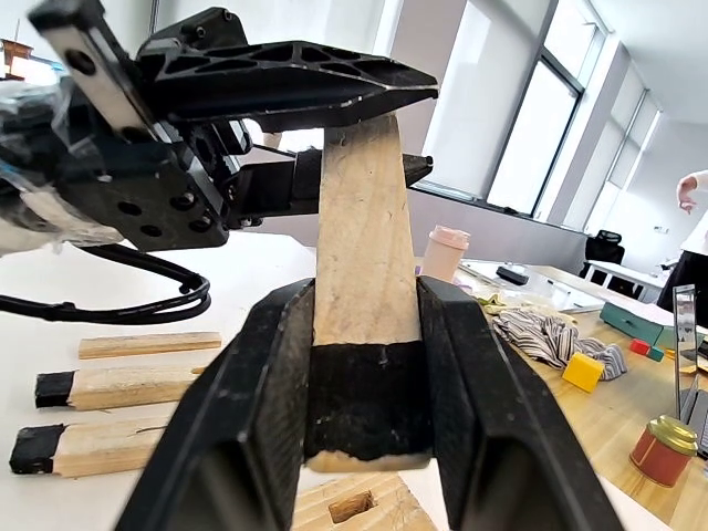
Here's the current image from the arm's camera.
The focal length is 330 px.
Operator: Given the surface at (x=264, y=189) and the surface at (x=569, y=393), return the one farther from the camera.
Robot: The surface at (x=569, y=393)
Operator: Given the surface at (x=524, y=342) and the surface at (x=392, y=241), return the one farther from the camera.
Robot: The surface at (x=524, y=342)
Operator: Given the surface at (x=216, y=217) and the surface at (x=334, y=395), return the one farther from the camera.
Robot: The surface at (x=216, y=217)
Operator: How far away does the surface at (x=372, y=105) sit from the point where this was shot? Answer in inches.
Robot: 4.5 inches
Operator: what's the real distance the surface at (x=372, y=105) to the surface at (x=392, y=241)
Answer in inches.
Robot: 1.9 inches
